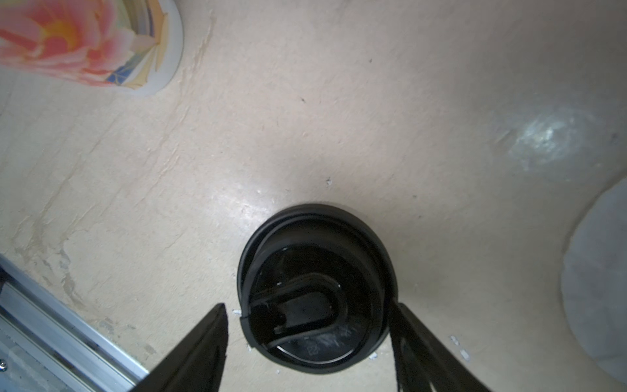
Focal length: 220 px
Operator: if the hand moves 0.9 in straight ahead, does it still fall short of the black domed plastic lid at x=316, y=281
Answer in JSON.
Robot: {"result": false}
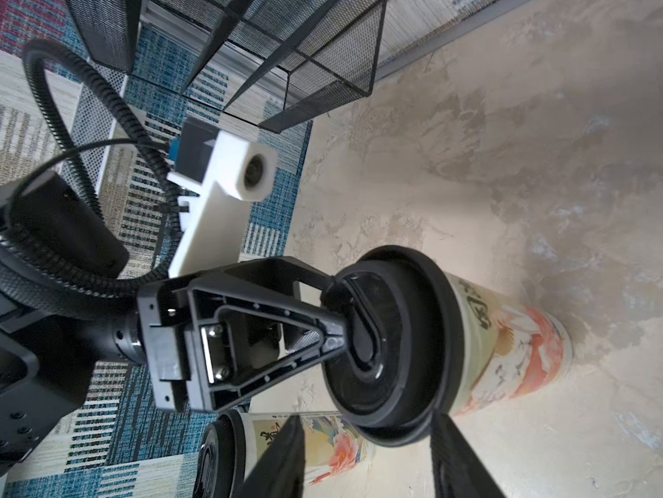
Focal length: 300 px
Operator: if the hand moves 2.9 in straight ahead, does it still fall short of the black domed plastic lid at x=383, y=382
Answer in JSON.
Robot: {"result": false}
